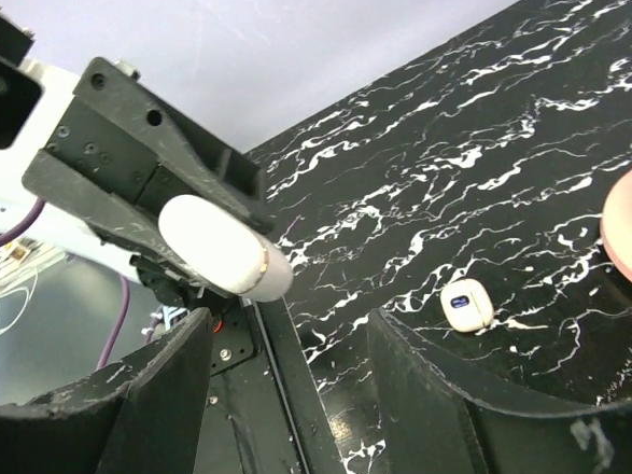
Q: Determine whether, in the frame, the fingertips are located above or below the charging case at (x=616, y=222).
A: below
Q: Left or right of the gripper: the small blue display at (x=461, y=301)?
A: right
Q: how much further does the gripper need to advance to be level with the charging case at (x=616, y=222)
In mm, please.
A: 204mm
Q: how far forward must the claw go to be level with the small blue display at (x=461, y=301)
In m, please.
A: 0.160m
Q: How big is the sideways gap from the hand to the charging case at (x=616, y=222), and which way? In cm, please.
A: right 31.5cm
